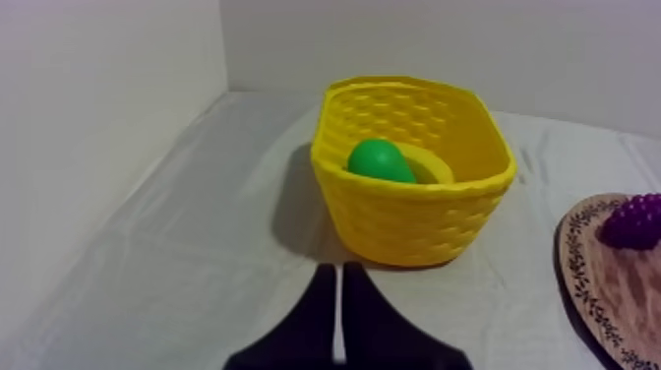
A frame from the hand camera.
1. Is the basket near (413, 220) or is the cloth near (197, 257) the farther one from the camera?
cloth
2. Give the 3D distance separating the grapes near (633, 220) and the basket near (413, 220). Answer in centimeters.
29.4
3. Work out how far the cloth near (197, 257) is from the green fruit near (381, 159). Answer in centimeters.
22.5
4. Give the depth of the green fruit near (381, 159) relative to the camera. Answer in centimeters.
41.4
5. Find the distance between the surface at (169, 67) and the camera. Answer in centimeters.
53.1
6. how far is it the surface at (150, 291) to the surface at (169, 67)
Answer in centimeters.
35.2
